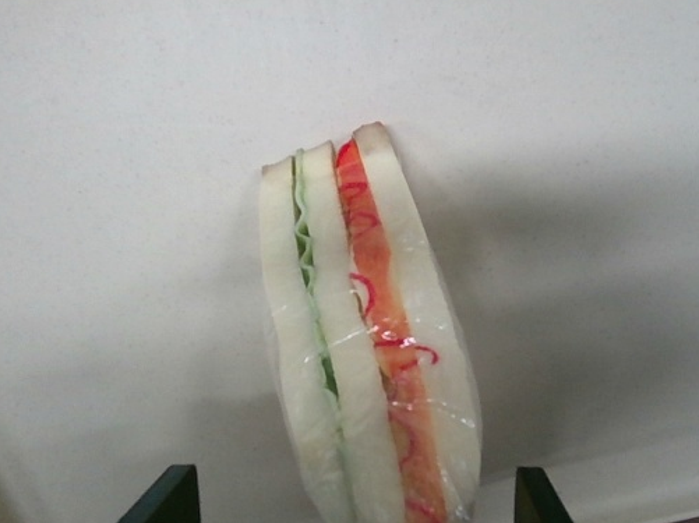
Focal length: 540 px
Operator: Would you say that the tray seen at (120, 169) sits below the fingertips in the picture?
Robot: No.
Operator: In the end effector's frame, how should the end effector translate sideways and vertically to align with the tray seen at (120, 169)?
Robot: Move 87 millimetres to the left and 93 millimetres up.
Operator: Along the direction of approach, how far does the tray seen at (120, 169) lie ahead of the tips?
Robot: Close to 44 millimetres.
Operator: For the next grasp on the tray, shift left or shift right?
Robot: From what I can see, left.
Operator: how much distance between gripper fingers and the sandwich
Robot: Close to 38 millimetres.
